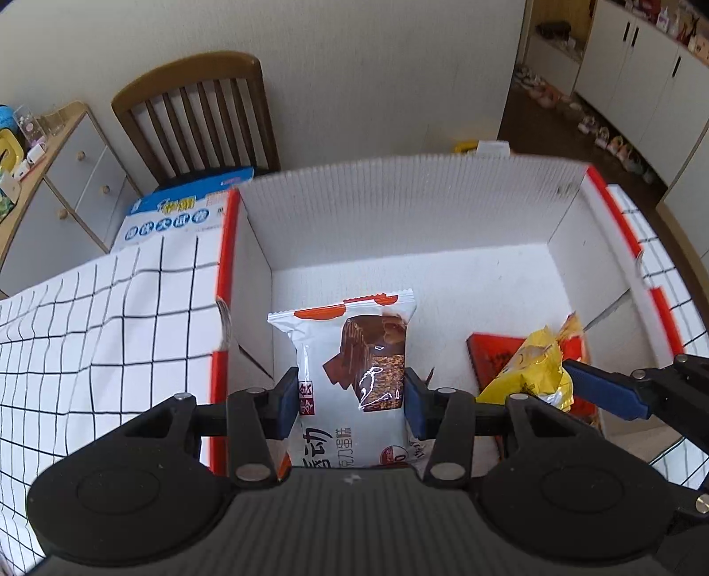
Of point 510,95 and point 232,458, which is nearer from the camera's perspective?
point 232,458

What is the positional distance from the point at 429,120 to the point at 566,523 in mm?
1128

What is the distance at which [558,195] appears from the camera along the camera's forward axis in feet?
0.760

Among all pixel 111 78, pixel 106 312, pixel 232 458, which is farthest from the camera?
pixel 111 78

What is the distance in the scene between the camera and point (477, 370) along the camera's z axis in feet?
0.737

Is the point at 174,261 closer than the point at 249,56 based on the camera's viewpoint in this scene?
Yes

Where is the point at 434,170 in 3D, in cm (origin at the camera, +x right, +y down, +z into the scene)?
(5.7, -8.5, 21.0)

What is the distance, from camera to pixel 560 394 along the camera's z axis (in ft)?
0.429

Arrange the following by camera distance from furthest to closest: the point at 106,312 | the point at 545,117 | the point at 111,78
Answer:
the point at 545,117
the point at 111,78
the point at 106,312

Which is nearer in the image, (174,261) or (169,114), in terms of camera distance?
(174,261)

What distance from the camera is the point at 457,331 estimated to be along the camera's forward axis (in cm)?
25.8

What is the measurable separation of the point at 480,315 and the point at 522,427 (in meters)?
0.203

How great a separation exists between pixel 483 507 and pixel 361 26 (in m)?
0.946

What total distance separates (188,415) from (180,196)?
34.96 inches

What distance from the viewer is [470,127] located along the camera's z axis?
3.285 ft

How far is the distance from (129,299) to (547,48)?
283.1cm

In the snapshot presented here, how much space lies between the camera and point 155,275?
293mm

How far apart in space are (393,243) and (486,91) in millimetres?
957

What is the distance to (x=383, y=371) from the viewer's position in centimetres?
12.9

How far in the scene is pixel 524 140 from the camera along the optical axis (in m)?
1.559

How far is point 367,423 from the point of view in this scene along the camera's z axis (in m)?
0.129

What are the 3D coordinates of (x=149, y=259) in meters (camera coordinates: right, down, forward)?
(-0.206, -0.037, 0.294)

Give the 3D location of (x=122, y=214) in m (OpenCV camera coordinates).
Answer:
(-0.673, -0.240, 0.790)
